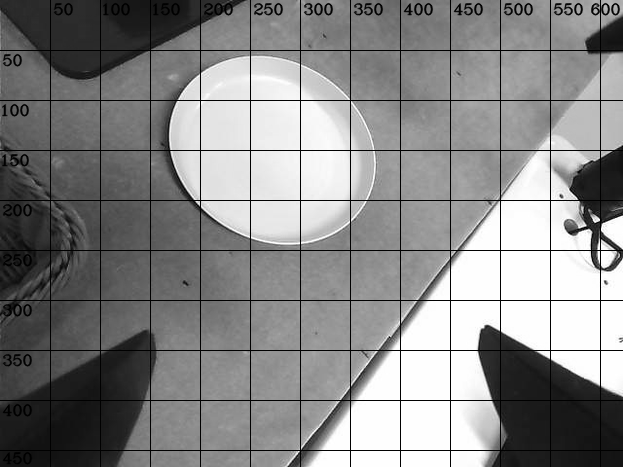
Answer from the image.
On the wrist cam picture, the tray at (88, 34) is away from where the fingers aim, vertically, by 10 cm up.
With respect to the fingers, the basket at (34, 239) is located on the left.
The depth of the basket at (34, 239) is 30 cm.
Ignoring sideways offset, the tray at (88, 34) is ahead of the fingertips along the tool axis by 31 cm.
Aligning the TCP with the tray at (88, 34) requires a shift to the left.
